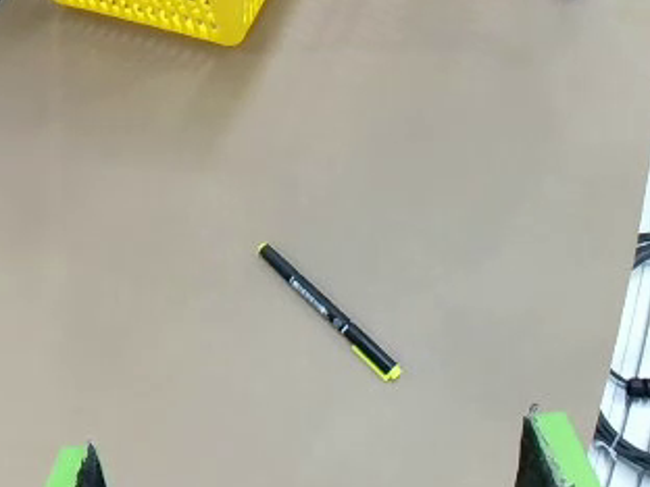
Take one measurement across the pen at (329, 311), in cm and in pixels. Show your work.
Physical size ≈ 13.4 cm
Opposite edges: (261, 244), (396, 377)
Size in the image = √((396 - 261)² + (377 - 244)²) = 190 px
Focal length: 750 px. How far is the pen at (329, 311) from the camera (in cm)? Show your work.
Depth = focal length · physical size / size in the image = 750 · 13.4 / 190 = 52.9 cm
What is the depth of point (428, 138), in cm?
57.3
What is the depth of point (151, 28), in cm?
63.8
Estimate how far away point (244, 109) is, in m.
0.595
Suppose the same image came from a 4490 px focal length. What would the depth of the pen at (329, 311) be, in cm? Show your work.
Depth = focal length · physical size / size in the image = 4490 · 13.4 / 190 = 316.7 cm
